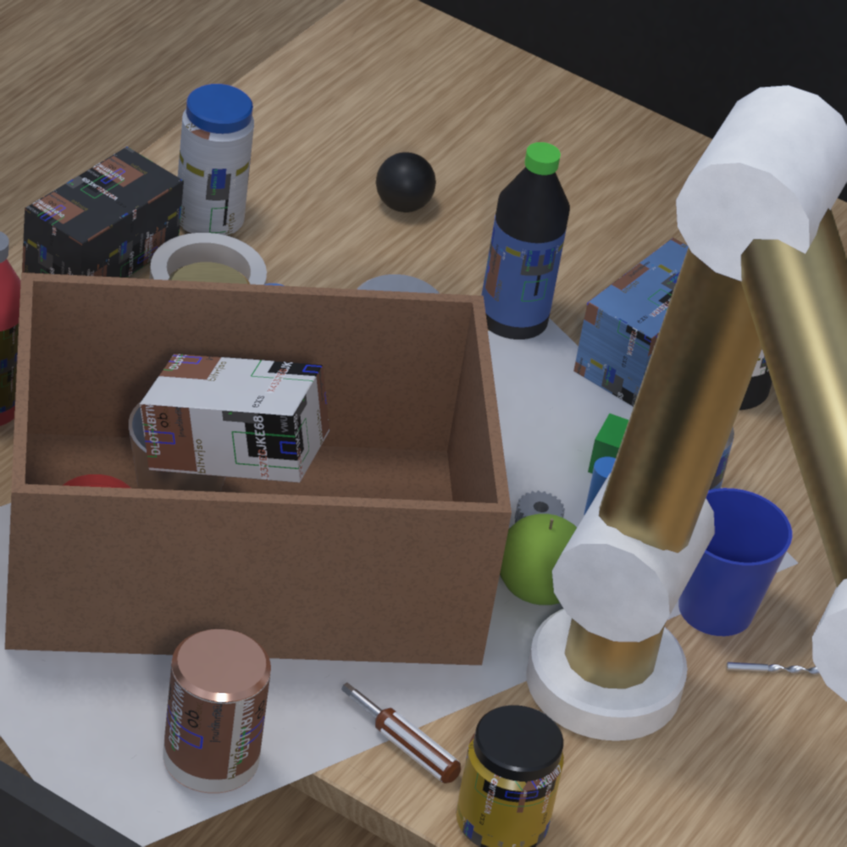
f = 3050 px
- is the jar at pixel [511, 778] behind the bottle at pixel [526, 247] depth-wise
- No
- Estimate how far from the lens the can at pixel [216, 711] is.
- Somewhere near 224 cm.
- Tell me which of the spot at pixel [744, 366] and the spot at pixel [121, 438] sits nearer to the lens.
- It's the spot at pixel [744, 366].
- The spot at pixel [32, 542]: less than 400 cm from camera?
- Yes
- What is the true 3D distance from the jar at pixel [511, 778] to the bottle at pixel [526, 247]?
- roughly 61 cm
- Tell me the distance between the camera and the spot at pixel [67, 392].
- I'd say 255 cm.
